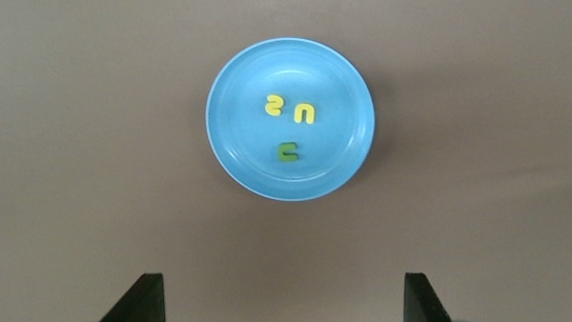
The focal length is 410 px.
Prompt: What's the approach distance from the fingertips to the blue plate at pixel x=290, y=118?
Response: 13.2 inches.

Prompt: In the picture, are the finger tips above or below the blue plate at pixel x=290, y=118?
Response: Below.

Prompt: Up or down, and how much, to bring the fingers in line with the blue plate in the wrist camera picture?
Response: 1.7 inches up.

